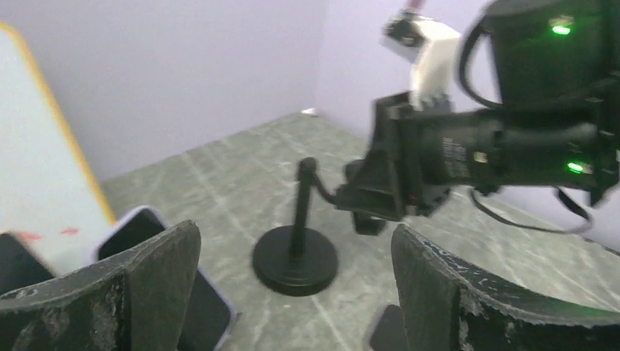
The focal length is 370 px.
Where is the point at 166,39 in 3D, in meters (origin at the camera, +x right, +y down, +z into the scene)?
(-0.217, -0.204, 0.560)

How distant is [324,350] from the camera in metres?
0.38

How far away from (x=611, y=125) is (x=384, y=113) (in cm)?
13.7

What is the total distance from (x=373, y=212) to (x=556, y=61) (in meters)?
0.18

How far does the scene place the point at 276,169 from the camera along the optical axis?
65.9 cm

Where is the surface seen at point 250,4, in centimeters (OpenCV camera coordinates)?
(-10.4, -29.9, 65.3)

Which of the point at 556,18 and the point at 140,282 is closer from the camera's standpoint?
the point at 140,282

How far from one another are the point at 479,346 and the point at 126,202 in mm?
551

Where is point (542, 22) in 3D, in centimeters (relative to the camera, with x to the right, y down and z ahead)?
(11.9, -7.8, 19.0)

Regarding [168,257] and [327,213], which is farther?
[327,213]

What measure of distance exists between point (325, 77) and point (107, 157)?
1.679 ft

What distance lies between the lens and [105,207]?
1.337 ft

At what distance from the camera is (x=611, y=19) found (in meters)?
0.19

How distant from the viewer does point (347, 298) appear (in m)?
0.44

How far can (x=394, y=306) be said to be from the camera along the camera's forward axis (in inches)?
16.49

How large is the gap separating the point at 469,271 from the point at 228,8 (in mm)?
633

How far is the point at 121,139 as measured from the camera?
571 mm

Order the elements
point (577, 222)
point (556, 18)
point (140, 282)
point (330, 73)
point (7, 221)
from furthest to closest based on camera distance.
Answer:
point (330, 73) > point (577, 222) > point (7, 221) > point (556, 18) > point (140, 282)

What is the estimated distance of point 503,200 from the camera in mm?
675

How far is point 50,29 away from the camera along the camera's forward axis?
0.44 meters

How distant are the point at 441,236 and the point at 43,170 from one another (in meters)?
0.52

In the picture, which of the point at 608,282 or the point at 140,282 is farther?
the point at 608,282

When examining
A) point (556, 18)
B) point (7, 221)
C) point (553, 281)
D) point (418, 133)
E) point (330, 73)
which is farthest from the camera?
point (330, 73)
